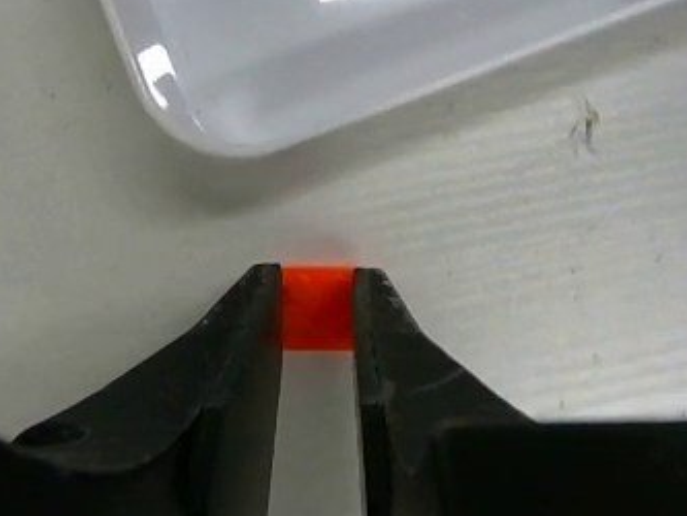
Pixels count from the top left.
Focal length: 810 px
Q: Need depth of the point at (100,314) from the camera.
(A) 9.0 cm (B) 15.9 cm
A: B
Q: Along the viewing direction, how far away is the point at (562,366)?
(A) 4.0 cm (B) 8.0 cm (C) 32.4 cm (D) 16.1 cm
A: D
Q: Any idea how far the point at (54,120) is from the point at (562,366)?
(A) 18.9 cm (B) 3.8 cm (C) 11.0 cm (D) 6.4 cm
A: C
